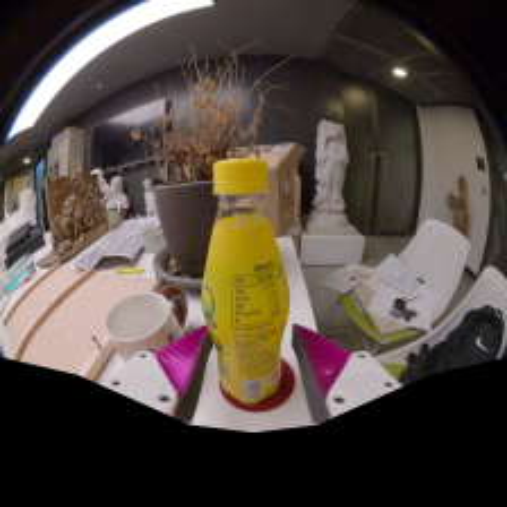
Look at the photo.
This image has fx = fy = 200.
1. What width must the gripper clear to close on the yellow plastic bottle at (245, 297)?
5 centimeters
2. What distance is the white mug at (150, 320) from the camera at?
23 centimeters
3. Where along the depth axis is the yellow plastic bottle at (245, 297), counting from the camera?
11 centimeters
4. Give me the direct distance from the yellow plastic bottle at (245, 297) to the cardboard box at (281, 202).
56 centimeters
